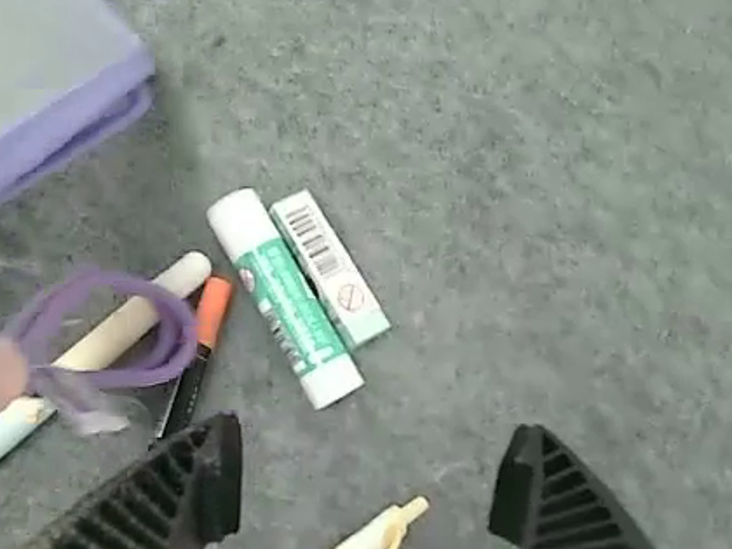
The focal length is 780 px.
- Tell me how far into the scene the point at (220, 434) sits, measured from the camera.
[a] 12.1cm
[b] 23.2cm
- a
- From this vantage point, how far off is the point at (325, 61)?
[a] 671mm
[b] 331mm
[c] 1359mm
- b
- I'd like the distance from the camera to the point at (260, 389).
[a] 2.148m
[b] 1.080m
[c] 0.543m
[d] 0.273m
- d
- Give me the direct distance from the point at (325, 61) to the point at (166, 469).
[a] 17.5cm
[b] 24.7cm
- b
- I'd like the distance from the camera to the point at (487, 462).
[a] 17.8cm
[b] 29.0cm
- b
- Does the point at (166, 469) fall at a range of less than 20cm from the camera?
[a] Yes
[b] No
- a
